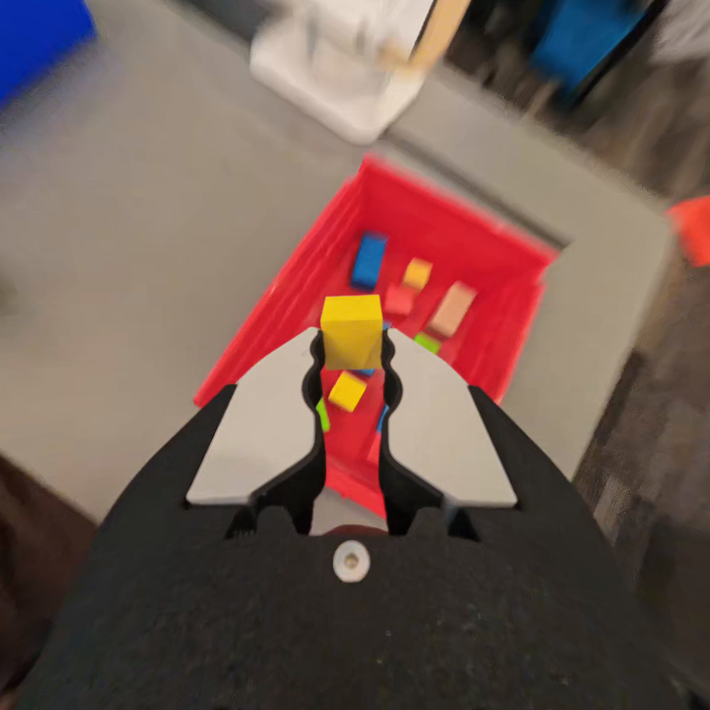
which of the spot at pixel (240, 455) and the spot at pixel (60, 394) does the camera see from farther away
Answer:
the spot at pixel (60, 394)
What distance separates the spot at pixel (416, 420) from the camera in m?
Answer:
0.081 metres
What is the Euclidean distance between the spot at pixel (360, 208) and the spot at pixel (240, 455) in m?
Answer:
0.335 metres
